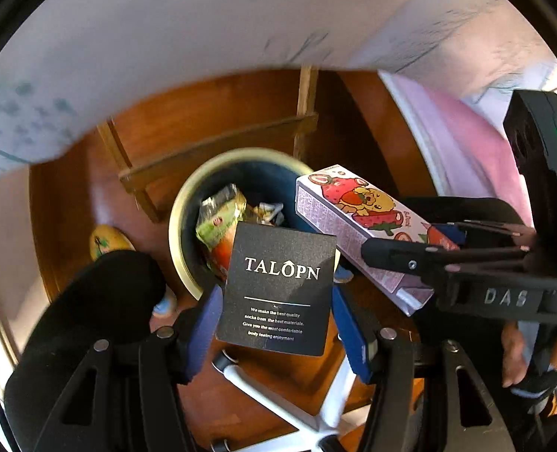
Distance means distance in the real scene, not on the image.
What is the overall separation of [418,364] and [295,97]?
2.365 ft

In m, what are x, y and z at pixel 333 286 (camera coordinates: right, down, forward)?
(0.029, 0.032, 0.116)

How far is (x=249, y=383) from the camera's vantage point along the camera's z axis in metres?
0.41

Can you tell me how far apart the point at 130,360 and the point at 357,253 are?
0.473ft

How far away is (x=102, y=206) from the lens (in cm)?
44.5

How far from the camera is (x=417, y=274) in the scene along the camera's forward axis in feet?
0.33

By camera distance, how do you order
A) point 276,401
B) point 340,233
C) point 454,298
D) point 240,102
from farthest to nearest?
point 240,102, point 276,401, point 340,233, point 454,298

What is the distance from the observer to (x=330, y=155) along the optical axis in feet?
2.01

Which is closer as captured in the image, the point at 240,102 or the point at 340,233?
the point at 340,233

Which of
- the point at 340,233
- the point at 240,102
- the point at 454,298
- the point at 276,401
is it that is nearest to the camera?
the point at 454,298

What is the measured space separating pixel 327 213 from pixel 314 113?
35.5 cm

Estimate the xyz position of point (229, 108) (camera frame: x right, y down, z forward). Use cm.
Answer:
(-13.4, -32.6, 56.7)

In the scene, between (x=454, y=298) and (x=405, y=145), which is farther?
(x=405, y=145)

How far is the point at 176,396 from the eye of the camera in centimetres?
4.8

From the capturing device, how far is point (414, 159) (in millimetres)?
396

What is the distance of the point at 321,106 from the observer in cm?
63.0

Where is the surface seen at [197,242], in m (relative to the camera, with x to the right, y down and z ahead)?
(-0.138, 0.029, 0.375)

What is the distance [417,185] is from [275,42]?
0.46 m

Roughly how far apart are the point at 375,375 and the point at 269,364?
0.54 metres

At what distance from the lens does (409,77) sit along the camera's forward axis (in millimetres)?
116

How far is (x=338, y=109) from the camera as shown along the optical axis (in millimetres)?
644

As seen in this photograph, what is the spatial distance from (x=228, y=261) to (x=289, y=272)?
0.997 ft
